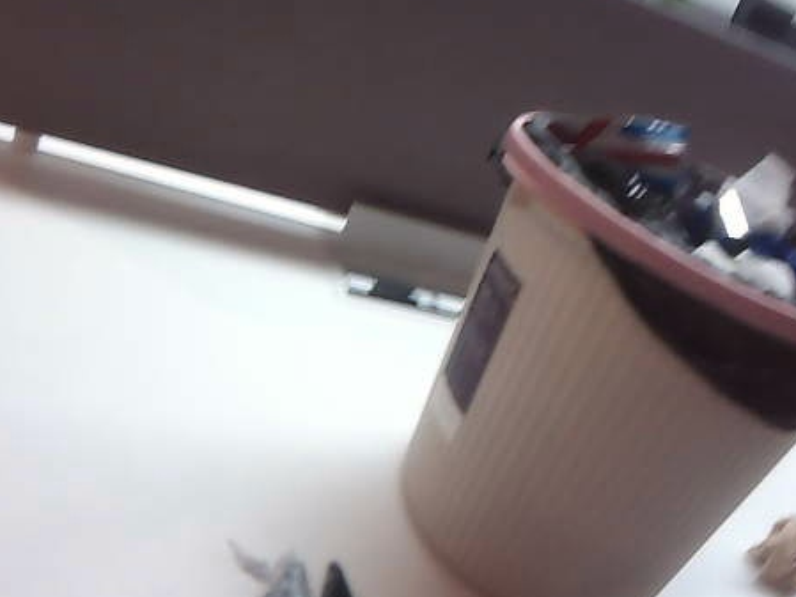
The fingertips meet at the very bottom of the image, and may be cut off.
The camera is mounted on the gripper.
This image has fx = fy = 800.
Which side would I find the can at pixel (593, 431) on relative to my fingers, left or right? Answer: Right
What depth would a depth sensor at the camera report for the can at pixel (593, 431) (inches)? Answer: 16.8 in
